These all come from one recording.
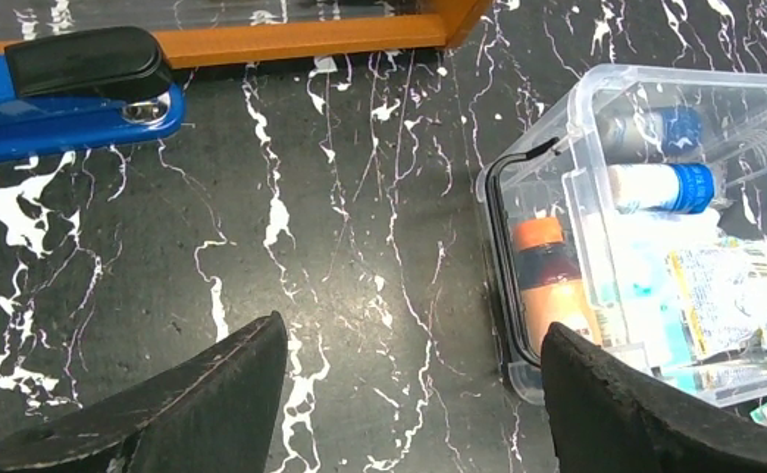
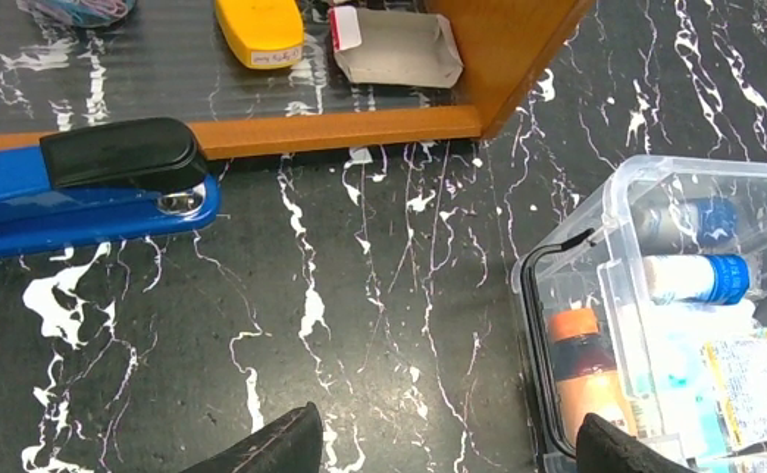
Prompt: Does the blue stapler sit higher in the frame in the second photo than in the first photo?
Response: no

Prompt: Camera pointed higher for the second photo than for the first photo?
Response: yes

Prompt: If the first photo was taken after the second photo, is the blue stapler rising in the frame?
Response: yes

